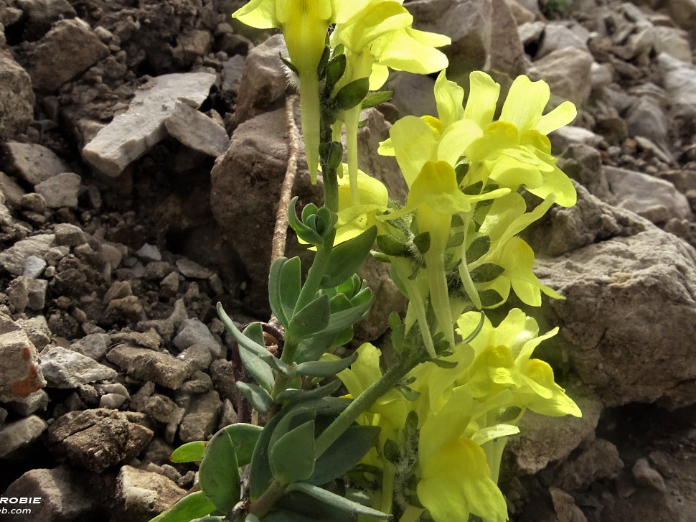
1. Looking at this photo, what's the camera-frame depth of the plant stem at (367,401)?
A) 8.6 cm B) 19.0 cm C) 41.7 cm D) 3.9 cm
A
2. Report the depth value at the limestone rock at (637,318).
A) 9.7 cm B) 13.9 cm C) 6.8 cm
B
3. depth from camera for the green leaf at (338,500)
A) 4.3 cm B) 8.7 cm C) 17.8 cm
B
